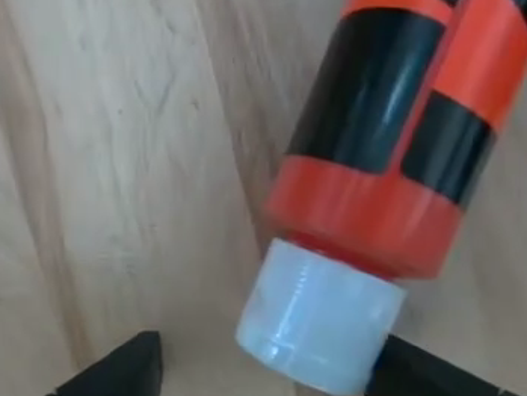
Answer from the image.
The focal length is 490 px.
From the camera's view, relative to the white cap @ (x=322, y=309), the orange-and-black paint bottle is on the right.
Sliding the orange-and-black paint bottle over to the white cap @ (x=322, y=309) would move it in the image in this vertical direction: down.
